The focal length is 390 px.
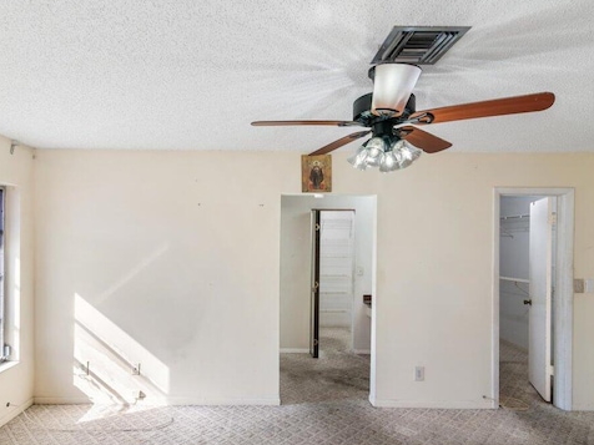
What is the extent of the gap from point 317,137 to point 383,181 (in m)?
0.95

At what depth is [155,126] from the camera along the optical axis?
9.45 feet

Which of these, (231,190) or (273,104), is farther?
(231,190)

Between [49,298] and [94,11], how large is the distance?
306cm

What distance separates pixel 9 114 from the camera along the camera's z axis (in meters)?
2.51

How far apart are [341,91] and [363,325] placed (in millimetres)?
4085

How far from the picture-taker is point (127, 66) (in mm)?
1854

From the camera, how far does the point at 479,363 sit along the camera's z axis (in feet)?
12.7

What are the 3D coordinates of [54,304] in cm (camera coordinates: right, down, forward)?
(-234, 79, 351)

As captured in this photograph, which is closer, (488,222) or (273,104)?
(273,104)

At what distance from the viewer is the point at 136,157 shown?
11.9 ft

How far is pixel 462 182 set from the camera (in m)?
3.94

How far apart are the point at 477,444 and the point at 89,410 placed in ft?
10.9

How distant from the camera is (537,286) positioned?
4325 mm

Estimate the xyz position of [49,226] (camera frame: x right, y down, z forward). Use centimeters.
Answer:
(-239, 4, 352)

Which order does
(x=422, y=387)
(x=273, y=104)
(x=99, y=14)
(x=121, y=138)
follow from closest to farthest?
1. (x=99, y=14)
2. (x=273, y=104)
3. (x=121, y=138)
4. (x=422, y=387)

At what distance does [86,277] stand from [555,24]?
381 centimetres

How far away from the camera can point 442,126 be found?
3022 mm

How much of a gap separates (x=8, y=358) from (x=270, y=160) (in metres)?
3.01

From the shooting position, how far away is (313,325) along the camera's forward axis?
528 cm

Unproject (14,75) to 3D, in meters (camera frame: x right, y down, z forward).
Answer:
(-1.49, -0.78, 1.91)

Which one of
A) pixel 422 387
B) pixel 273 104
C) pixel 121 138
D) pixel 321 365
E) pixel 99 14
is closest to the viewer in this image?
pixel 99 14

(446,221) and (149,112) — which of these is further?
(446,221)
